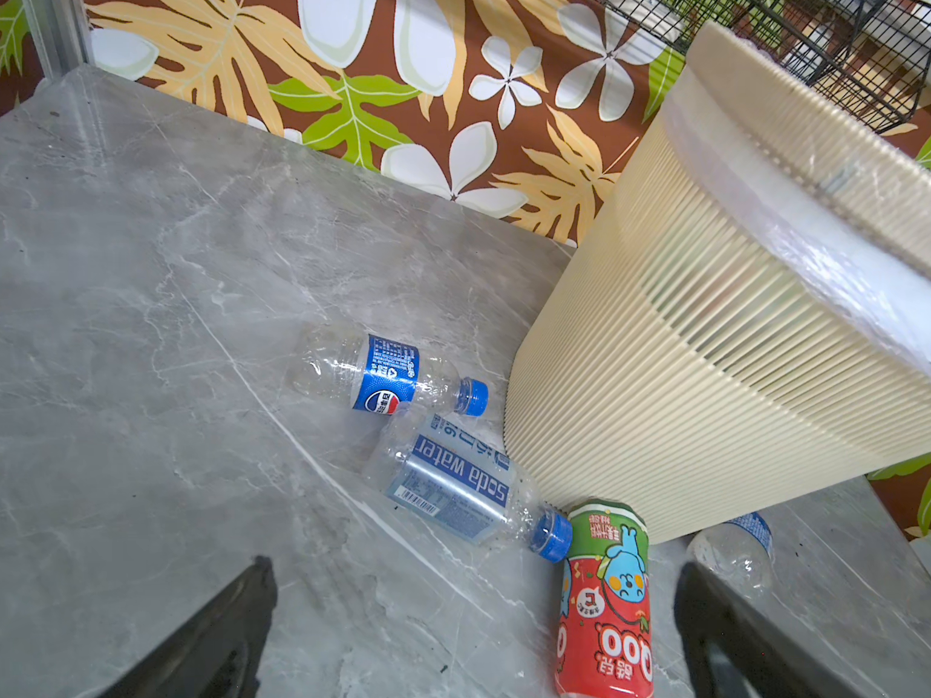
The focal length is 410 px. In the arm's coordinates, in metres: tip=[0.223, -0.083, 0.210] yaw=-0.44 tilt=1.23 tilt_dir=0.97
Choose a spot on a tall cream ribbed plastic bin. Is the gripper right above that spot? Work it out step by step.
Tall cream ribbed plastic bin: at (706, 389)
Spot straight below the gripper: (324, 689)
Offset right in the image: about 0.151 m
Offset up in the image: about 0.113 m
Image right, in the arm's axes = (cos(yaw), sin(yaw)) = (cos(-0.44), sin(-0.44)) = (0.905, -0.426)
Image up, in the arm's axes = (-sin(yaw), cos(yaw)) = (0.426, 0.905)
Move = offset right * image right + offset up * image up = 0.151 * (0.905, -0.426) + 0.113 * (0.426, 0.905) = (0.185, 0.038) m
Goal = tip + move = (0.223, -0.083) + (0.185, 0.038) = (0.408, -0.045) m
Length of the move = sqrt(0.185^2 + 0.038^2) = 0.189 m
Lined up (within 0.02 m)? 0.189 >= 0.02, so no
